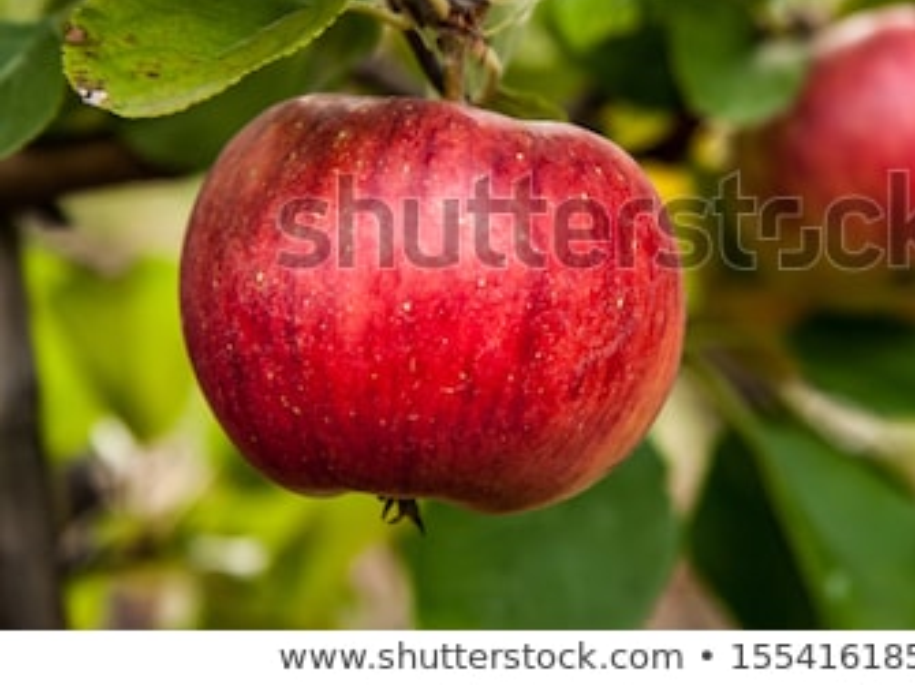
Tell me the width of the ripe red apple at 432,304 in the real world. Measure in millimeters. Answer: 78 mm
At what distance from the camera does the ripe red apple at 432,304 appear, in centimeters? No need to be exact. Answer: 41 cm
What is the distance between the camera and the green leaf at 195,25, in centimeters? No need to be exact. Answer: 41 cm
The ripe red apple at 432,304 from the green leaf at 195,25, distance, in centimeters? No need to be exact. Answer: 6 cm
